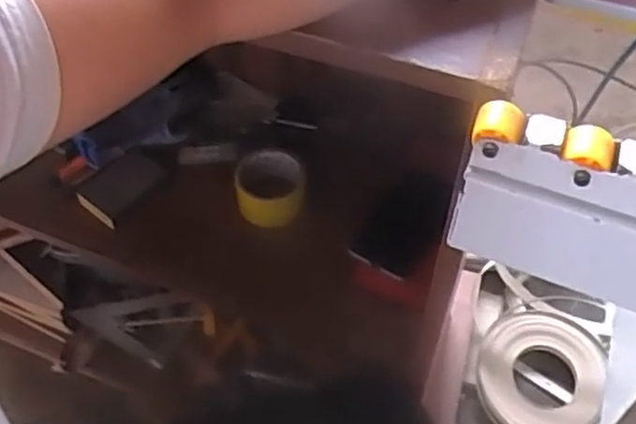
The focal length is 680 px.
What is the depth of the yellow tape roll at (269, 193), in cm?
85.4
